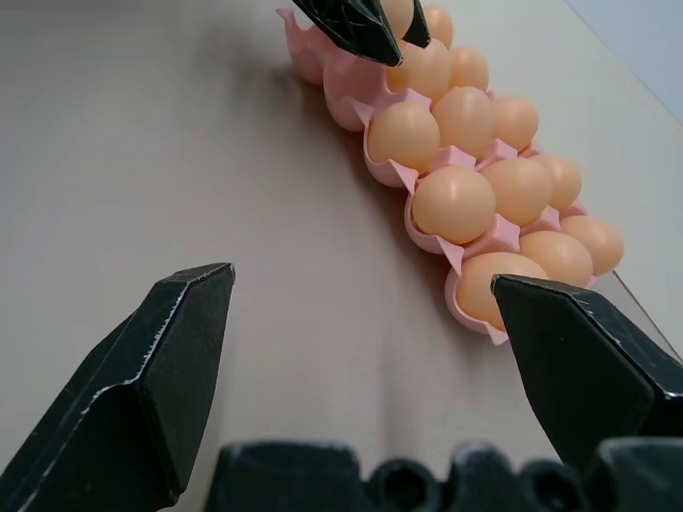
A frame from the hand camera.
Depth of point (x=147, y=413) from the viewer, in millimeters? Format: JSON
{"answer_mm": 58}
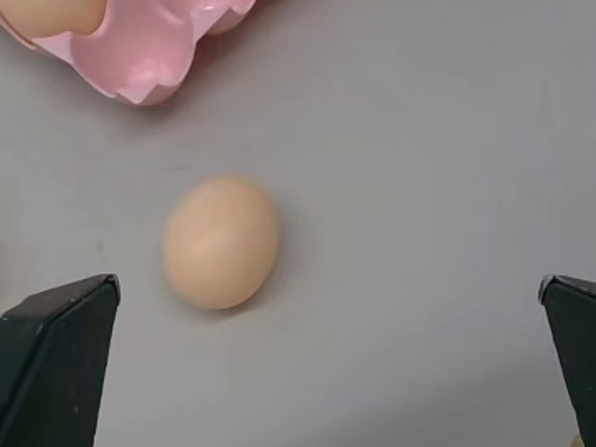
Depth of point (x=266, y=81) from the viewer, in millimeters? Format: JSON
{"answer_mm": 283}
